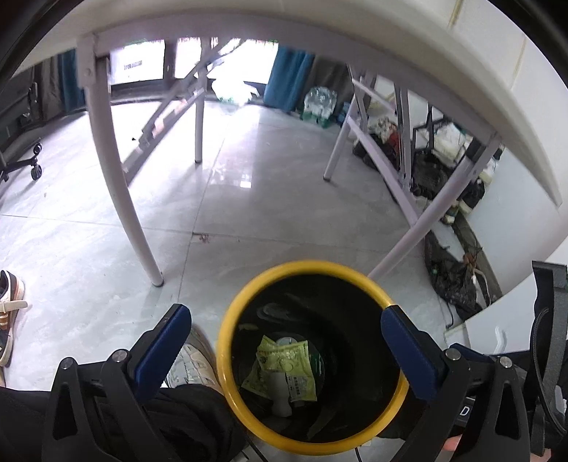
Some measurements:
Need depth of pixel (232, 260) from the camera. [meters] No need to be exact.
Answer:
Maybe 0.53m.
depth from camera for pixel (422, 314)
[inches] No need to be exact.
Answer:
Roughly 21in.
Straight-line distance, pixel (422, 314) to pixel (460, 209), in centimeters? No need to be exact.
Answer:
I get 74cm.
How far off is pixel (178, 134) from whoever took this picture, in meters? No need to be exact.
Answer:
Its depth is about 0.87m.
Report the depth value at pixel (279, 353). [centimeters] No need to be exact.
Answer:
The depth is 38cm.
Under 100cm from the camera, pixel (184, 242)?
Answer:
Yes.
